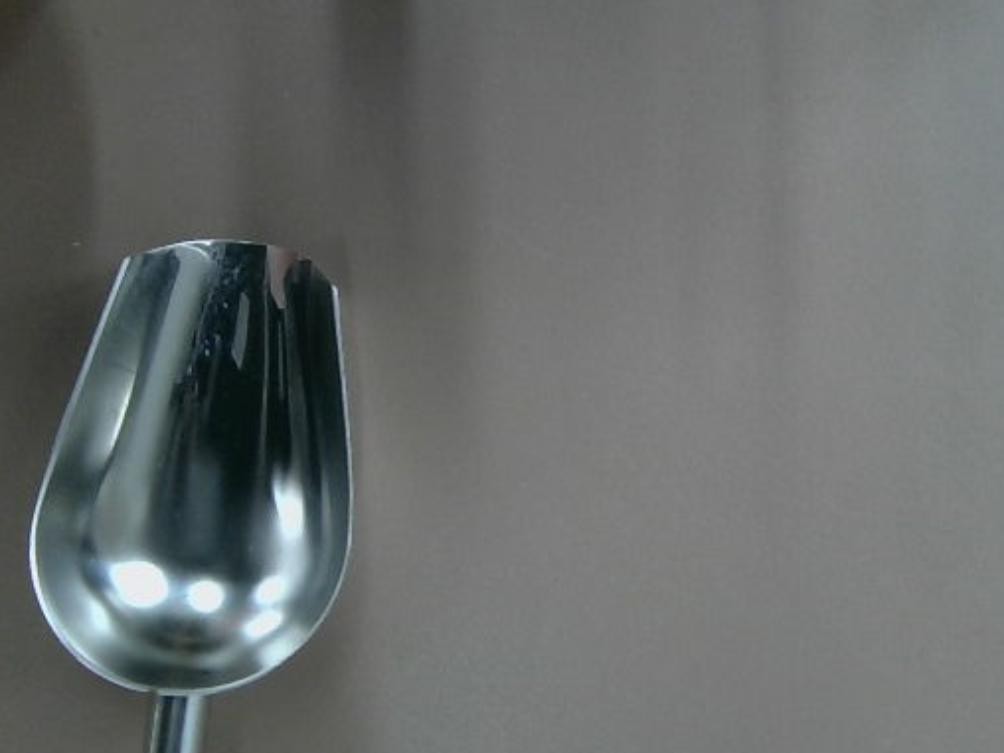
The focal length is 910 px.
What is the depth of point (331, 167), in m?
0.316
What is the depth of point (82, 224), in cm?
31.2
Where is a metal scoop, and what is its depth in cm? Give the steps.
Location: (188, 540)
Edges: (36, 513), (332, 598)
Size in pixels = √((332 − 36)² + (598 − 513)²) = 308 px
Physical size ≈ 9.4 cm
Distance = focal length × physical size / size in pixels = 910 × 9.4 / 308 = 27.8 cm
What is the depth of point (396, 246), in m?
0.320
